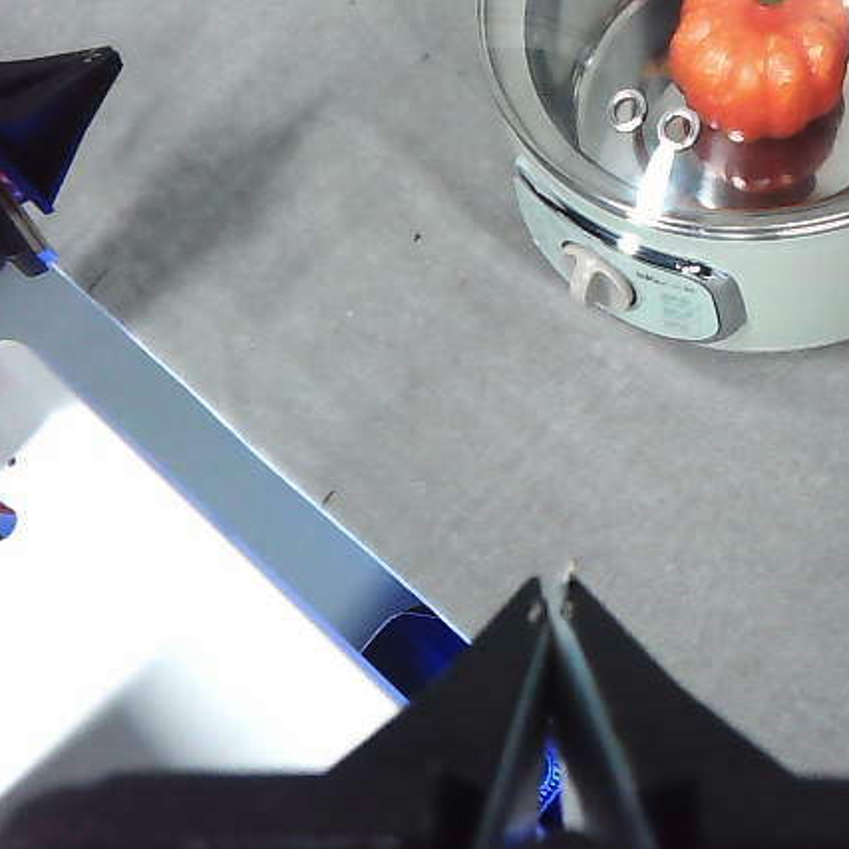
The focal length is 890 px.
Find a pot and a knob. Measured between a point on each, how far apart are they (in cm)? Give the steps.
Pot: at (812, 239), depth ≈ 33.2 cm
Knob: at (597, 285), depth ≈ 39.4 cm
Difference in the image plane ≈ 7.6 cm
Depth difference = 39.4 - 33.2 = 6.2 cm
Distance = √(difference in the image plane² + depth difference²) = √(7.6² + 6.2²) = 9.8 cm
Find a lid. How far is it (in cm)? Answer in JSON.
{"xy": [680, 136], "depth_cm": 35.3}
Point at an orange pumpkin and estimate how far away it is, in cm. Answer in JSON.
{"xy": [760, 50], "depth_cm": 38.9}
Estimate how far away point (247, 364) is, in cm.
52.4
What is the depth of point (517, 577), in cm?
45.2
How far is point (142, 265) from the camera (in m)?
0.56
